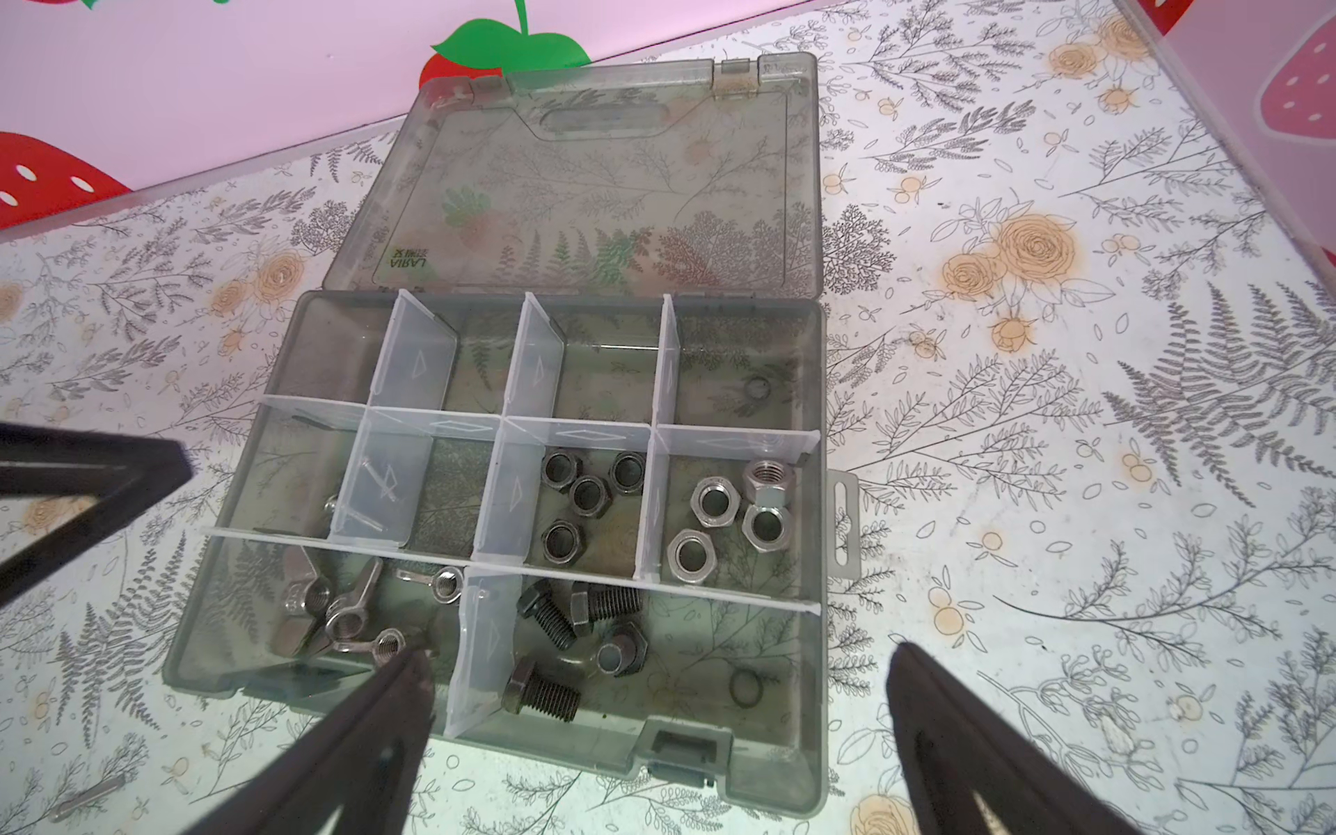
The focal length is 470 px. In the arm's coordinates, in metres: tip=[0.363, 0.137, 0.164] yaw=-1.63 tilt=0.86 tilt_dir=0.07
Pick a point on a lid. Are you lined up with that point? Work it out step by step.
Lid: pixel (623, 181)
Going straight down, the gripper lands at: (708, 640)
Error right in the picture ≈ -0.050 m
Error up in the picture ≈ 0.275 m
Picture right, in the arm's axes = (cos(yaw), sin(yaw)) = (cos(-1.63), sin(-1.63)) = (-0.059, -0.998)
Picture up, in the arm's axes = (-sin(yaw), cos(yaw)) = (0.998, -0.059)
Move = error right × picture right + error up × picture up = -0.050 × (-0.059, -0.998) + 0.275 × (0.998, -0.059) = (0.277, 0.034) m
Goal = tip + move = (0.363, 0.137) + (0.277, 0.034) = (0.640, 0.171) m
Distance to move = √(0.277² + 0.034²) = 0.279 m
Lined up (within 0.02 m)? 0.279 ≥ 0.02, so no
